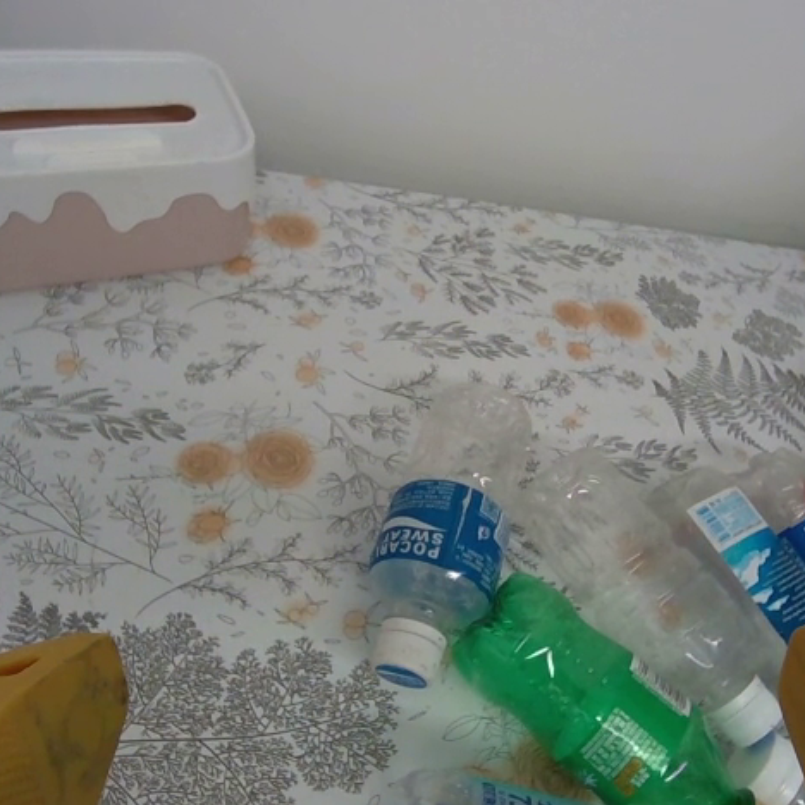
What is the remaining forward travel for the fingers to reach the green plastic bottle seen at x=583, y=688?
a. 54.8 cm
b. 105.7 cm
c. 28.5 cm
d. 14.8 cm
=> d.
I need to center on the green plastic bottle seen at x=583, y=688. Shift left or right?
a. right
b. left
=> a.
How far sideways must you move the gripper to be aligned with the blue label seen at x=437, y=551?
=> 0.4 cm left
How much higher or lower than the tool line is the green plastic bottle seen at x=583, y=688, as seen by the wrist camera?
a. 16.5 cm up
b. 16.5 cm down
=> b.
